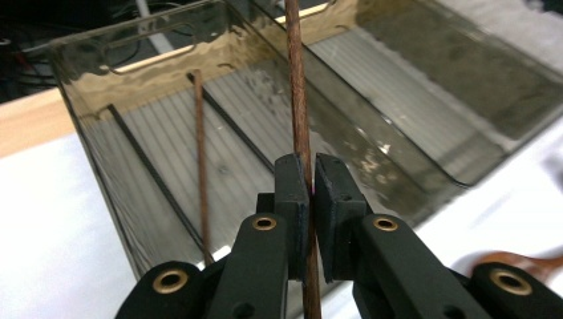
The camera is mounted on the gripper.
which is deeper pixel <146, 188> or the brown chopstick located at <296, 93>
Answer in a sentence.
Out of pixel <146, 188> and the brown chopstick located at <296, 93>, the one further from the camera is pixel <146, 188>.
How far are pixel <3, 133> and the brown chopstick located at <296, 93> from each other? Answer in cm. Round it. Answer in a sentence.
As the crow flies, pixel <3, 133> to the brown chopstick located at <296, 93> is 31cm.
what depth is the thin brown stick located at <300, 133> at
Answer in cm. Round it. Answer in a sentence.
The estimated depth of the thin brown stick located at <300, 133> from the camera is 11cm.
